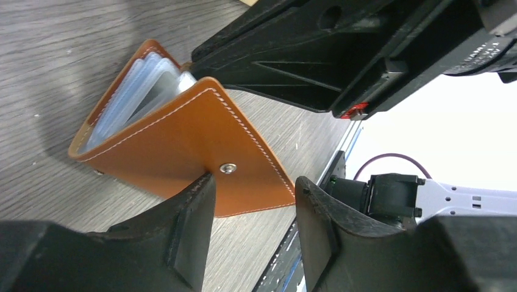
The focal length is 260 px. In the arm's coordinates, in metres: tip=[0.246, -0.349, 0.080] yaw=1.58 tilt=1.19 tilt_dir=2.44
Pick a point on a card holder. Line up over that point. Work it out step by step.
Card holder: pixel (196, 136)
Where the gripper would land: (254, 179)
Gap right in the picture ≈ -0.037 m
Gap up in the picture ≈ 0.025 m
Picture right, in the arm's axes = (cos(yaw), sin(yaw)) = (cos(1.58), sin(1.58)) = (-0.009, 1.000)
Picture up, in the arm's axes = (-sin(yaw), cos(yaw)) = (-1.000, -0.009)
Move = gap right × picture right + gap up × picture up = -0.037 × (-0.009, 1.000) + 0.025 × (-1.000, -0.009) = (-0.025, -0.037) m
Goal = tip + move = (0.246, -0.349) + (-0.025, -0.037) = (0.221, -0.386) m
Distance to move = √((-0.025)² + (-0.037)²) = 0.045 m
Lined up before the move (within 0.02 m)? 0.045 ≥ 0.02, so no
